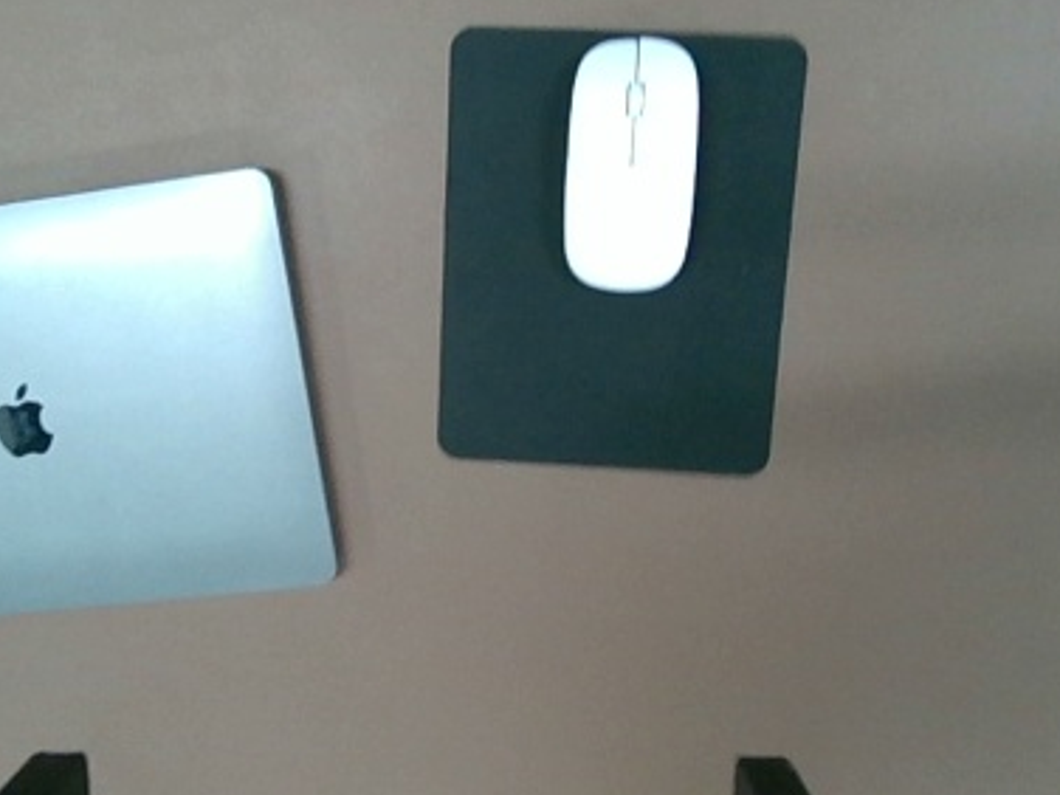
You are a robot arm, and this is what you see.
Can you estimate how wide the mouse located at 630,142 actually is (centimeters)? -> Roughly 5.8 cm
i need the depth for the mouse located at 630,142
Answer in centimeters. -> Roughly 49.4 cm
What is the longest dimension of the mouse located at 630,142 (centimeters)? -> Roughly 11.6 cm
